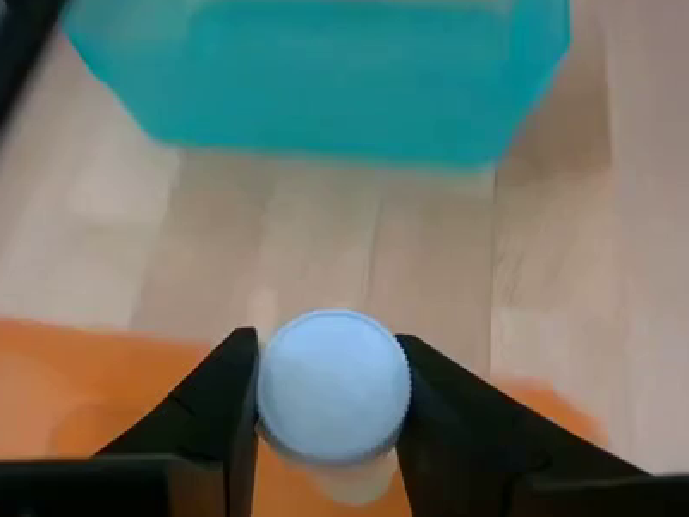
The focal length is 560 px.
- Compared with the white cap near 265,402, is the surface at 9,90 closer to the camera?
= no
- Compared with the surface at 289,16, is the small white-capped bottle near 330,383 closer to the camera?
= yes
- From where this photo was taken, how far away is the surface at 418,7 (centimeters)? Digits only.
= 29.1
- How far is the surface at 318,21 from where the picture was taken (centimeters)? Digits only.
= 28.8
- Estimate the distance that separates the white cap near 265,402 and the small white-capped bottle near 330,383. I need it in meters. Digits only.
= 0.010
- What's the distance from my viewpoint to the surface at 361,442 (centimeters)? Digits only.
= 8.1
